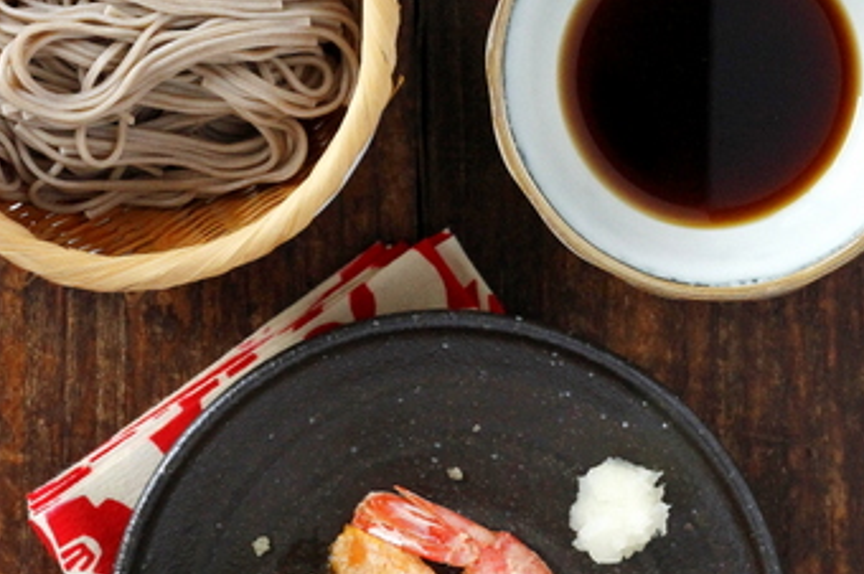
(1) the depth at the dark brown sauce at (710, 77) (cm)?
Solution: 69.4 cm
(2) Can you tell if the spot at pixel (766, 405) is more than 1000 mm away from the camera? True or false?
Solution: False
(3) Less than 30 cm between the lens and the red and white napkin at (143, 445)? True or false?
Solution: False
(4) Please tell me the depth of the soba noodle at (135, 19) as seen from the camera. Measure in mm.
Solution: 659 mm
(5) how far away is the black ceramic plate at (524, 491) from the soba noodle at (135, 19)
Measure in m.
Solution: 0.195 m
